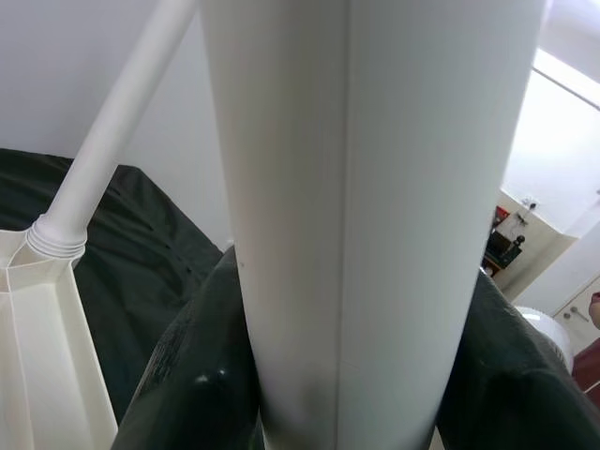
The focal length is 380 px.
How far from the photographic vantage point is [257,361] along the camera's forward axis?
0.060 metres

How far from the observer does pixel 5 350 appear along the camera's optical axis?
29.1 cm

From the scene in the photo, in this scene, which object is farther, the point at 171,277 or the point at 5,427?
the point at 171,277

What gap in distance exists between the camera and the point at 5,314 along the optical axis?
0.301 metres

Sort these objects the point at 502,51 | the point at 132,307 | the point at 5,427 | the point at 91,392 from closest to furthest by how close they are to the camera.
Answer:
the point at 502,51, the point at 5,427, the point at 91,392, the point at 132,307

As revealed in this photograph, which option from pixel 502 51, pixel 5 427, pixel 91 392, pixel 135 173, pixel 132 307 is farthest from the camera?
pixel 135 173

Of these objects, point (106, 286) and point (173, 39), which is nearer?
point (173, 39)

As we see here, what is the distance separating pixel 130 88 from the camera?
1.091 feet

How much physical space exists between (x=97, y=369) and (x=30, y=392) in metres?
0.045

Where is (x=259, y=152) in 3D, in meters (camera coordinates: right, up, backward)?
(-0.006, 0.011, -0.055)

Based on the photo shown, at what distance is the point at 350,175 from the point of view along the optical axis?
52 mm

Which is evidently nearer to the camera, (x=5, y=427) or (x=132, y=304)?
(x=5, y=427)

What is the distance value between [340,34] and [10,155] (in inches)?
23.89

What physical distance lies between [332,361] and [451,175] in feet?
0.103

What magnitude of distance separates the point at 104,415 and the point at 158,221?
1.182 feet

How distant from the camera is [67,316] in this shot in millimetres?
341

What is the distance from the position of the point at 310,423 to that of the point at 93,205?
0.378 meters

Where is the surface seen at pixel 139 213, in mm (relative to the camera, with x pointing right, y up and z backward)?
(-254, 20, -584)

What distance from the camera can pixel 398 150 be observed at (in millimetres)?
51

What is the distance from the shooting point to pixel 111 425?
284 mm

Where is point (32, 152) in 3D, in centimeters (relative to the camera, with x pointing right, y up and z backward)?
(-38.2, 10.4, -52.8)

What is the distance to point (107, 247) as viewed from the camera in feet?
1.543
